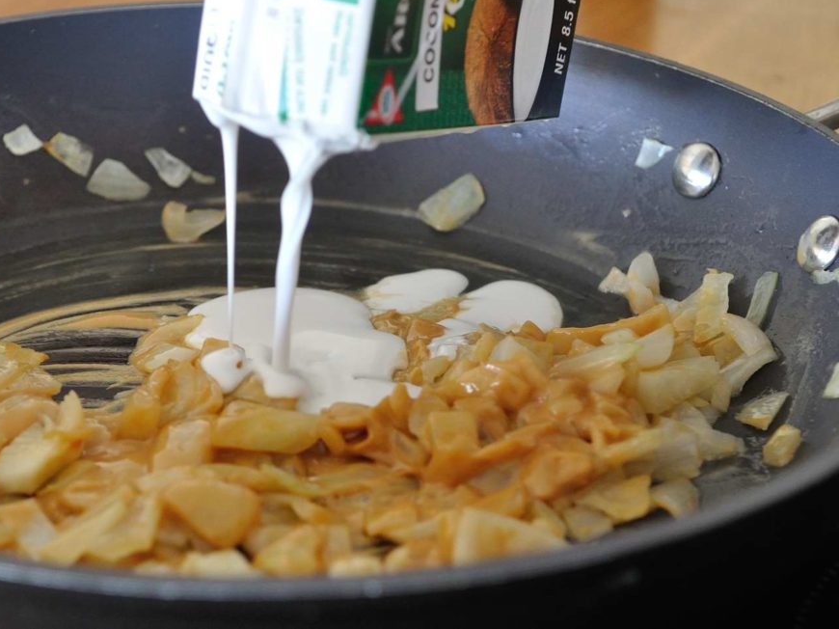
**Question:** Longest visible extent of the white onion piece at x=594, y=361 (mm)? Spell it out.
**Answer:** twenty-three millimetres

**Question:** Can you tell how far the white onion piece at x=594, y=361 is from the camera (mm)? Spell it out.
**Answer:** three hundred ninety-six millimetres

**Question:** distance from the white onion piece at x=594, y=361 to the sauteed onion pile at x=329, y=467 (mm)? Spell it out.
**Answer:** seventy-one millimetres

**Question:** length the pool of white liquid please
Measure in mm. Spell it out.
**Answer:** ninety-six millimetres

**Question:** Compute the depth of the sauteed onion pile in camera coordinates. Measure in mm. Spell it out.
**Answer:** three hundred eighty millimetres

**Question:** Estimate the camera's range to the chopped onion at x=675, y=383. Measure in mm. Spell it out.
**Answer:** three hundred ninety-four millimetres

